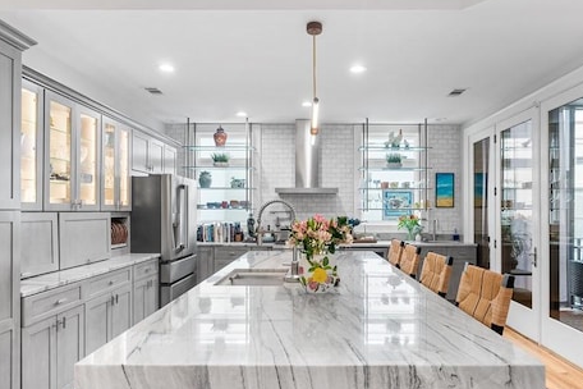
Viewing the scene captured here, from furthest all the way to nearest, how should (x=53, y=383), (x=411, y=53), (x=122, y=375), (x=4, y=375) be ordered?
(x=411, y=53), (x=53, y=383), (x=4, y=375), (x=122, y=375)

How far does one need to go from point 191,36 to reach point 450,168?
4519 millimetres

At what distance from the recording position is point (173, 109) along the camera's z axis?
5.70 m

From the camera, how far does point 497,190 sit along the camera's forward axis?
506 cm

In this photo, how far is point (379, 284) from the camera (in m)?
2.32

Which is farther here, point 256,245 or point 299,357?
point 256,245

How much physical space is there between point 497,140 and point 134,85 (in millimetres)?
4185

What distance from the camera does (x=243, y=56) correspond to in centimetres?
367

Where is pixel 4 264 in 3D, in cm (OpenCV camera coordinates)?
(-156, 38, 241)

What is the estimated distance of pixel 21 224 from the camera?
9.04 feet

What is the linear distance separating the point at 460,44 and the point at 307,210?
3631 millimetres

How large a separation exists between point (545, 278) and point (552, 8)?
2.48 metres

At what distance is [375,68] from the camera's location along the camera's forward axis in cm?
390

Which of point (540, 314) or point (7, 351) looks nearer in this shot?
point (7, 351)

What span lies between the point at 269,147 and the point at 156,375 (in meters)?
5.47

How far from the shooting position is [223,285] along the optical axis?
2.42 metres

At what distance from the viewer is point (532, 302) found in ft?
13.7

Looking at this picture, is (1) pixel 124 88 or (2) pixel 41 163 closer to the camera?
(2) pixel 41 163

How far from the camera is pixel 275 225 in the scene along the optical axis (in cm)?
636

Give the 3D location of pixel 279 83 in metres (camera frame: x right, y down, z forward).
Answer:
(-0.12, -1.14, 4.44)

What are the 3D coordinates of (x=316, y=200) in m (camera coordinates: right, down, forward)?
(0.39, 0.09, 6.44)

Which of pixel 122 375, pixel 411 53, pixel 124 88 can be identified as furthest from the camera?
pixel 124 88

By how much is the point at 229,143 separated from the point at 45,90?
11.5 ft
